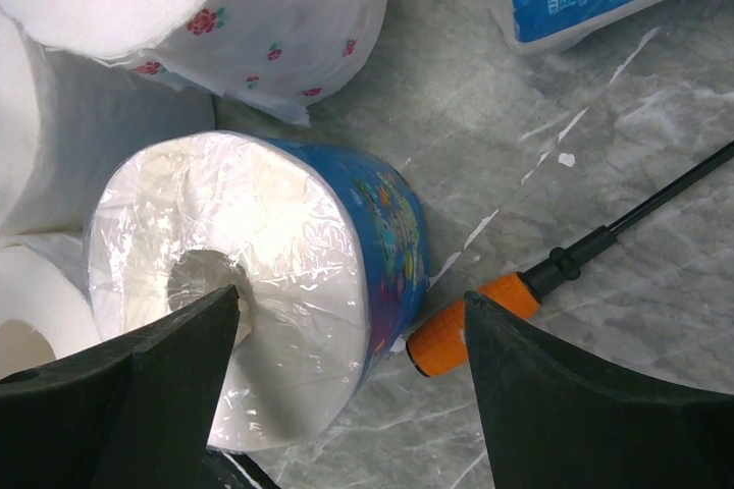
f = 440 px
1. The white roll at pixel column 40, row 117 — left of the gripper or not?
Yes
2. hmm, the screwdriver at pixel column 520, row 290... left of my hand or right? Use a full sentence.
The screwdriver at pixel column 520, row 290 is positioned to the gripper's right.
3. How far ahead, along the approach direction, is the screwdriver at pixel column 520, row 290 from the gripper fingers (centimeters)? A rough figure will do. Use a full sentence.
To be level with the screwdriver at pixel column 520, row 290, the gripper must still advance 3 cm.
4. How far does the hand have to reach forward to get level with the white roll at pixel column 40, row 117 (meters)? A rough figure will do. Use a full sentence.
The remaining forward travel before the fingers are even with the white roll at pixel column 40, row 117 is 0.06 m.
